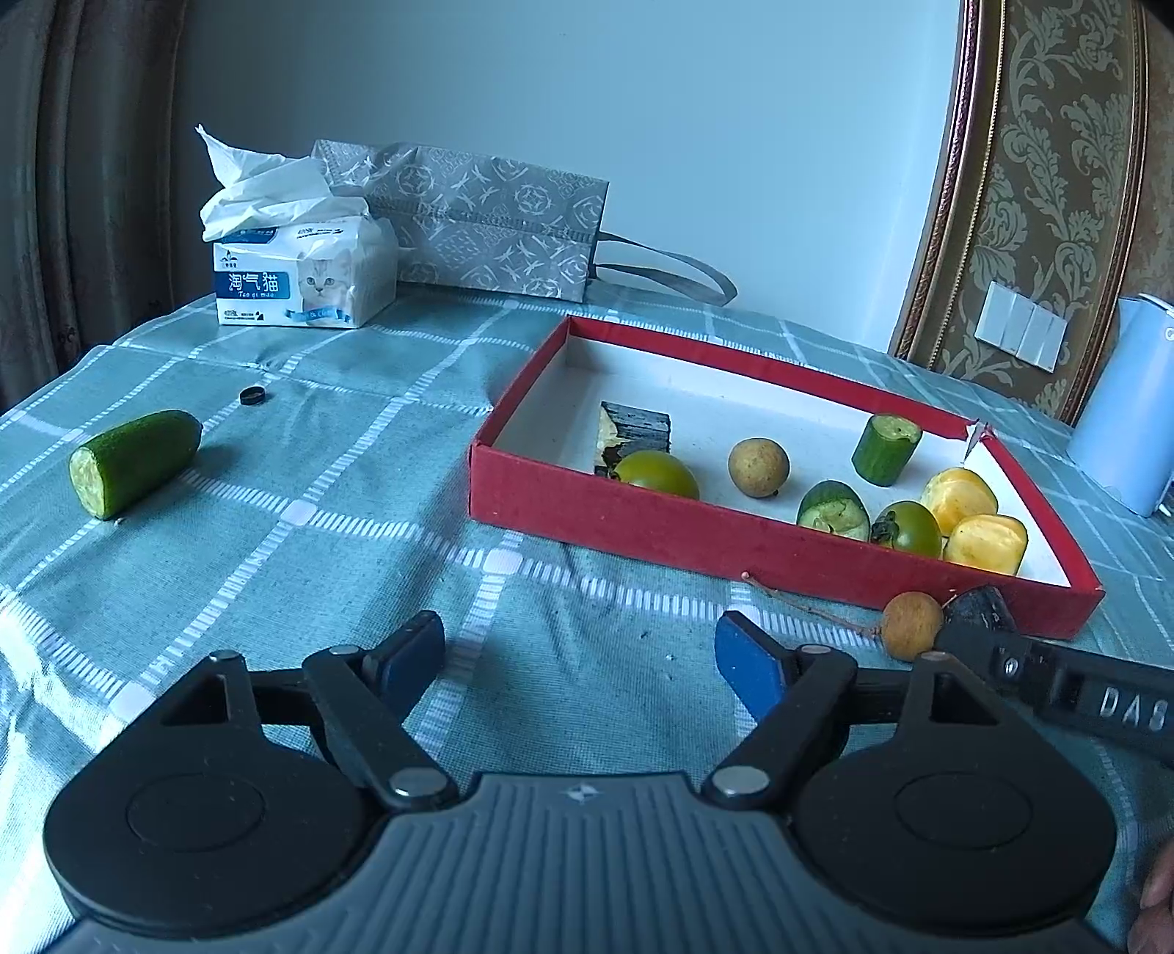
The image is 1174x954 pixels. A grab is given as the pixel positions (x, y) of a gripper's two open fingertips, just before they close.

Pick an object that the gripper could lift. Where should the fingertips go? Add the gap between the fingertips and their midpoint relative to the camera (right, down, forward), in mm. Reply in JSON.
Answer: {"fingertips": [[712, 479], [791, 489]], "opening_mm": 42, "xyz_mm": [82, -2, 253]}

